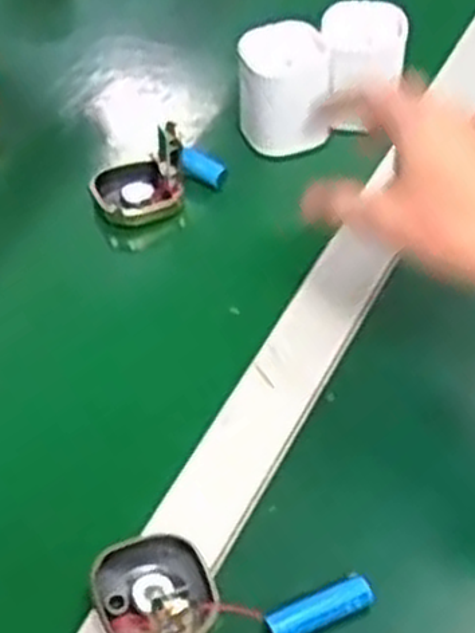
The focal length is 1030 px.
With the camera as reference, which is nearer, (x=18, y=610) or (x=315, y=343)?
(x=18, y=610)

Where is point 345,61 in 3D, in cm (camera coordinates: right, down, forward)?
(7.0, -16.5, 69.5)

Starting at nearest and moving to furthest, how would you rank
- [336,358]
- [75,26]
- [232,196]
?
[336,358]
[232,196]
[75,26]

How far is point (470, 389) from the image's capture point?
58.8cm

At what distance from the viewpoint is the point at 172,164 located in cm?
67.2

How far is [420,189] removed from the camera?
49.0 centimetres

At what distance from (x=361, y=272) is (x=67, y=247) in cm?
20.6

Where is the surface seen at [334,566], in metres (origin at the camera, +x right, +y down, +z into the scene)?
(0.047, 0.122, 0.496)

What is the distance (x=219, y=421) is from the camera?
546 mm

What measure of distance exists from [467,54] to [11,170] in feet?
1.19

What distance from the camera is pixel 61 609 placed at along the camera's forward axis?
50.2 centimetres

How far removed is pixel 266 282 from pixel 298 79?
0.489 ft

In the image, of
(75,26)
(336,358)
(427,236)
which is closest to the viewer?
(427,236)

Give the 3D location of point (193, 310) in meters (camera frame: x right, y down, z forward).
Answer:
(-0.026, -0.003, 0.622)

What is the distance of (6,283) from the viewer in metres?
0.67

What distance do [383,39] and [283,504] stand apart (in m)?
0.34

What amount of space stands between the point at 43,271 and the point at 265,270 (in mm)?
144

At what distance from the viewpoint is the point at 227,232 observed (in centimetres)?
66.9

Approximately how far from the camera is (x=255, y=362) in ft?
1.89

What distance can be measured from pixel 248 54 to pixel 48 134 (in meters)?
0.16

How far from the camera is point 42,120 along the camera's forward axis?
0.77m

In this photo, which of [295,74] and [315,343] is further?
[295,74]

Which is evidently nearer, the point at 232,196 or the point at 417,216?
the point at 417,216
